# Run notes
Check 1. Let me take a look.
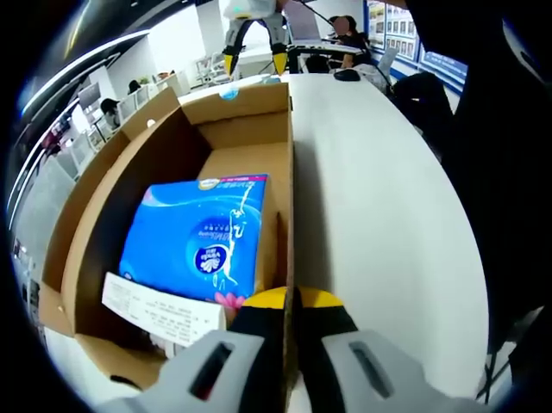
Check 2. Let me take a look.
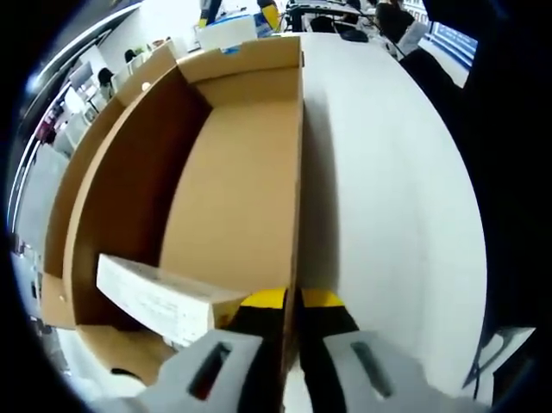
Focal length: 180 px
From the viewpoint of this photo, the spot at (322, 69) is 247 mm away.
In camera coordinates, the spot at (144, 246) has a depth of 143 mm.
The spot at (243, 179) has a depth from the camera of 168 mm.
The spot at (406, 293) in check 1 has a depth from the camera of 125 mm.
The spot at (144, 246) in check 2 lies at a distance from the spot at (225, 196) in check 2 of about 105 mm.
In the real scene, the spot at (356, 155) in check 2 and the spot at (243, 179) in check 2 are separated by 113 mm, point to point.
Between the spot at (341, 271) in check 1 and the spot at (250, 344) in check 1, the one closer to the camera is the spot at (250, 344) in check 1.
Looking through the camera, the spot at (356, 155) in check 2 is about 167 mm away.
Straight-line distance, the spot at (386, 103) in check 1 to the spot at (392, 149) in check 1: 230 mm.
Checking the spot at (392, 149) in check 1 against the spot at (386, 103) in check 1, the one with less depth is the spot at (392, 149) in check 1.
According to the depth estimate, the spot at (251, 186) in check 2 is 164 mm from the camera.
